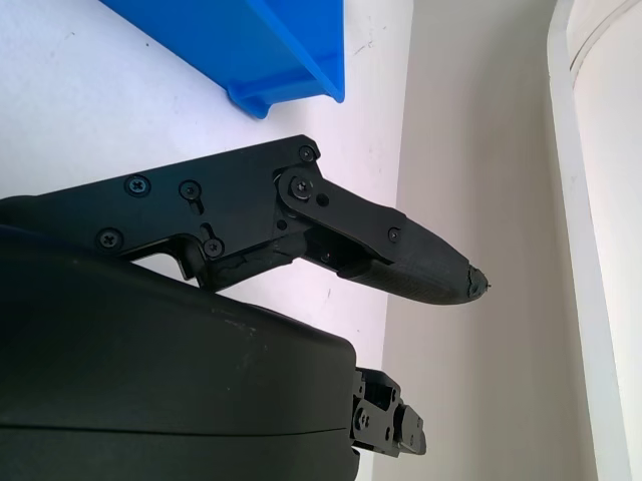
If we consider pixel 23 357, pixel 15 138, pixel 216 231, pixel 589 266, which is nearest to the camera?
pixel 23 357

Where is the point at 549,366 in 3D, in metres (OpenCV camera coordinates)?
(0.234, 0.133, 0.415)

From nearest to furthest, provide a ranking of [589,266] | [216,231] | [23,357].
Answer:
[23,357], [216,231], [589,266]

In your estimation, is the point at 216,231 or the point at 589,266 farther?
the point at 589,266

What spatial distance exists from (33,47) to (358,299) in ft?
1.186

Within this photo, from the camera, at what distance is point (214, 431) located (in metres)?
0.063

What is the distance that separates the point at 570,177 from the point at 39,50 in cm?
44.7

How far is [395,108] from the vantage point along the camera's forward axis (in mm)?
605

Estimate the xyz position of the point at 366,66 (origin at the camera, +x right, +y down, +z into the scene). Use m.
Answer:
(0.048, -0.228, 0.511)

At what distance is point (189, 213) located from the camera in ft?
0.242

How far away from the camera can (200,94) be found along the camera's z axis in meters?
0.264

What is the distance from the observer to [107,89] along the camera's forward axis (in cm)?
20.6

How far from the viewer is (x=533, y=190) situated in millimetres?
489

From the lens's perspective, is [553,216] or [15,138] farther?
[553,216]

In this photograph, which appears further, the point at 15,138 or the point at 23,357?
the point at 15,138

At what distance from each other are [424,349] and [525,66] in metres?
0.426

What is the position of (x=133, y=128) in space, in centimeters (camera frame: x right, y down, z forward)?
(-10.9, -6.3, 21.8)

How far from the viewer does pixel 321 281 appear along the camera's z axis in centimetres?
38.6

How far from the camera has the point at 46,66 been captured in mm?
180

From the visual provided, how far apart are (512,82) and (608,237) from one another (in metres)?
0.251

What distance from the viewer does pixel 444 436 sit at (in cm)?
43.7

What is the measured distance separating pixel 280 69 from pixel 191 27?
0.057 metres

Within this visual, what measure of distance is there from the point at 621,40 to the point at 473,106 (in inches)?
10.41
